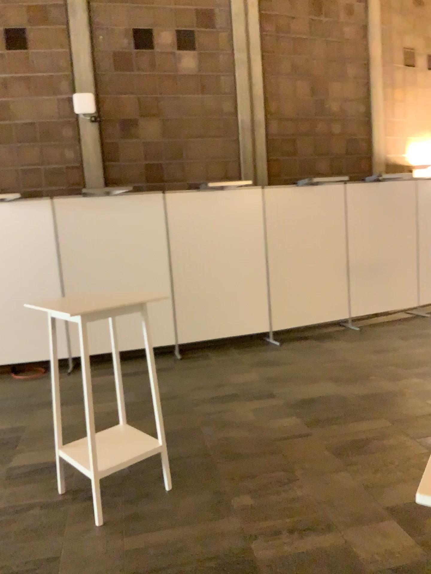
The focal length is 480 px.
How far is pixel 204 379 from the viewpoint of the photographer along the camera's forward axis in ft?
15.9

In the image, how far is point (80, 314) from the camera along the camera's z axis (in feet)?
8.68

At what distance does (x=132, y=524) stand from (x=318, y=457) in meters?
1.25

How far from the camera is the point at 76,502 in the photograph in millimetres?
2781

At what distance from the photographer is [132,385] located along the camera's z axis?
4.69 meters

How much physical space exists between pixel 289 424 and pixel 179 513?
1.29m

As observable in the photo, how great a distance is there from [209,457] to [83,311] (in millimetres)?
1340

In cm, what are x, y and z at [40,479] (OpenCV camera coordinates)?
(-110, 126, 306)

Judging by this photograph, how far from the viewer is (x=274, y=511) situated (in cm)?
260

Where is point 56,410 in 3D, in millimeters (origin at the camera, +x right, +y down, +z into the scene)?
(-933, 765, 2844)

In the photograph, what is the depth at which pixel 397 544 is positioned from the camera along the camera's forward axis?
2.28 meters

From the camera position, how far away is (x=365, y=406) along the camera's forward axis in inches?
153

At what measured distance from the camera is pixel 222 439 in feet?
11.4

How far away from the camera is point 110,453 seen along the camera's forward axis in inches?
112

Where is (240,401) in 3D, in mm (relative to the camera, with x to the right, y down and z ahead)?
(221, 1041, 4160)

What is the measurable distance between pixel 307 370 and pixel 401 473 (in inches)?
80.8
